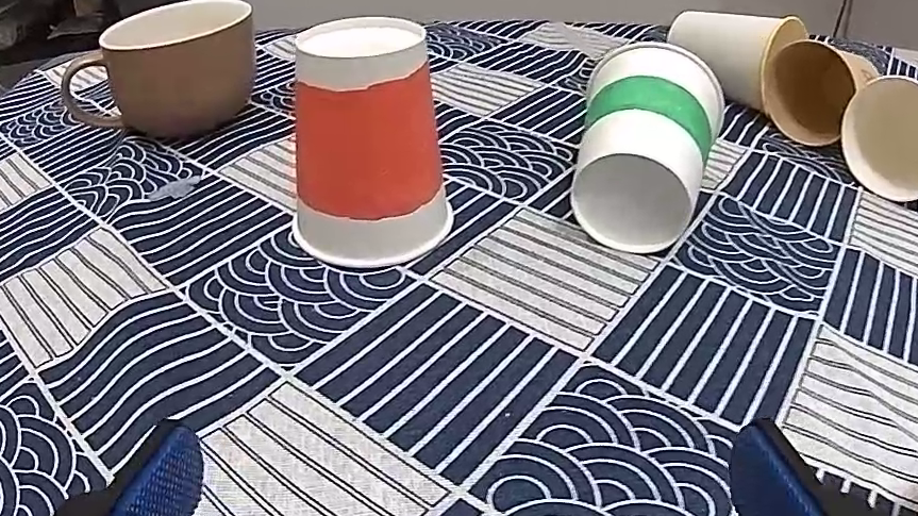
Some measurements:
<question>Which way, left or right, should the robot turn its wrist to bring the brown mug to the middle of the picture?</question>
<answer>left</answer>
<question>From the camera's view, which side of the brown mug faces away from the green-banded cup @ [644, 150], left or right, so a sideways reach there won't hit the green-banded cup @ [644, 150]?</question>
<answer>left</answer>
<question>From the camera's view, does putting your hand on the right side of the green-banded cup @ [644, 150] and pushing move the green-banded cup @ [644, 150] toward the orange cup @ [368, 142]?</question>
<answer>yes</answer>
